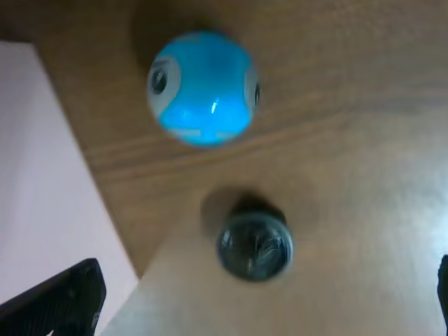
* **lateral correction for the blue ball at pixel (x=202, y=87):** Left: 1 inch.
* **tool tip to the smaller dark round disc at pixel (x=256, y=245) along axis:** 4 inches.
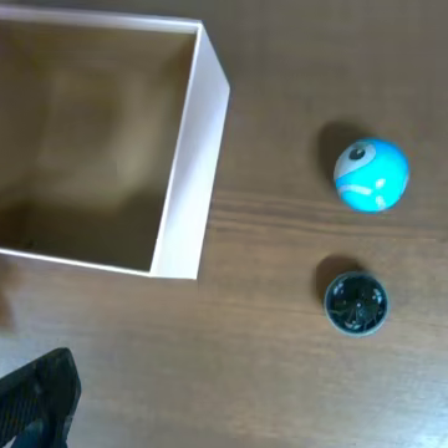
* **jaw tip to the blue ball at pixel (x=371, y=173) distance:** 9 inches.
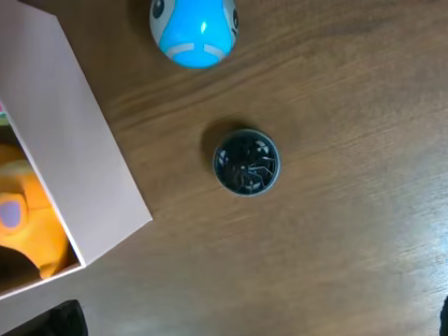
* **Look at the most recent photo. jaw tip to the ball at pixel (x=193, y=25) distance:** 8 inches.
